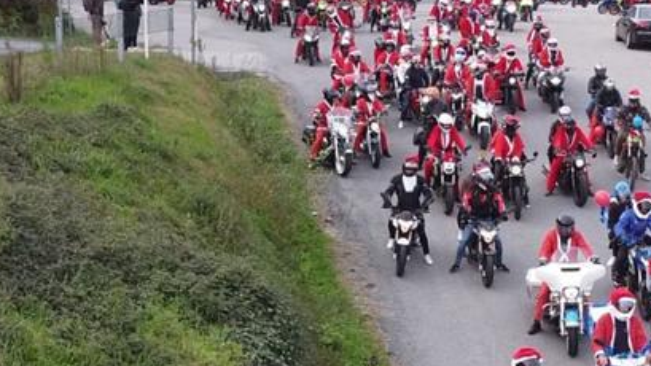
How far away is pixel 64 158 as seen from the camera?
49.4ft

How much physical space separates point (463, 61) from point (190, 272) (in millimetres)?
15364

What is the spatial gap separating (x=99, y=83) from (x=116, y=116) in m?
2.94

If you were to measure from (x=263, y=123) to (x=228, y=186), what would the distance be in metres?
6.99

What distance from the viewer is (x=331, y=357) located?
45.5ft

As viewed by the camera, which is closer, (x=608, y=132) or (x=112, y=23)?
(x=608, y=132)

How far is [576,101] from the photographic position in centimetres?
2910

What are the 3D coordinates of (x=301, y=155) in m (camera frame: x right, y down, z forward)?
(-0.45, -0.53, 23.35)

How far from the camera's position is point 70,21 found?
31234 mm

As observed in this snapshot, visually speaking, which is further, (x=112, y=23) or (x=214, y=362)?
(x=112, y=23)

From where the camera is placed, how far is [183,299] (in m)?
11.5

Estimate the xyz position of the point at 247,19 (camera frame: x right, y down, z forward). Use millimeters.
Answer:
(-2518, -5317, 40387)

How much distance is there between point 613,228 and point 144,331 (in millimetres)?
8217

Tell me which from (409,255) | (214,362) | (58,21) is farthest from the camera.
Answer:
(58,21)

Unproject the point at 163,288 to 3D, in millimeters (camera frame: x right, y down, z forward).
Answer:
(-1527, 1003, 11654)

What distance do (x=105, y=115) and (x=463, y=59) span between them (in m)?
10.7

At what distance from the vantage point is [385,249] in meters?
18.7

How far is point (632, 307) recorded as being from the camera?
12.0 meters

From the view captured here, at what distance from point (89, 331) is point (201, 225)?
485cm

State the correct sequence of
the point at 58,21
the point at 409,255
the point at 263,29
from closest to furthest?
1. the point at 409,255
2. the point at 58,21
3. the point at 263,29

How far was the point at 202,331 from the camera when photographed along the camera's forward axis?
1107 centimetres

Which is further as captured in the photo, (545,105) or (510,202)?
(545,105)

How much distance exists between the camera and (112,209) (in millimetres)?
13866
